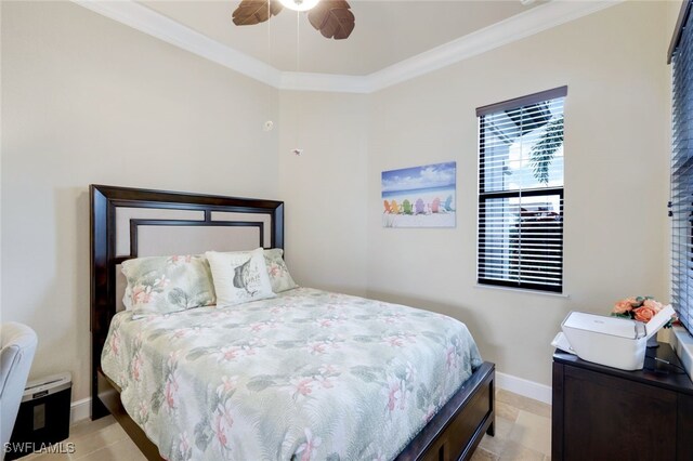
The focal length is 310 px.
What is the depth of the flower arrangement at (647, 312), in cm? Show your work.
Endpoints: (615, 304), (678, 318)
Physical size ≈ 33.0 cm
Apparent size = √((678 − 615)² + (318 − 304)²) = 65 px
Distance = focal length × physical size / apparent size = 310 × 33.0 / 65 = 157.4 cm
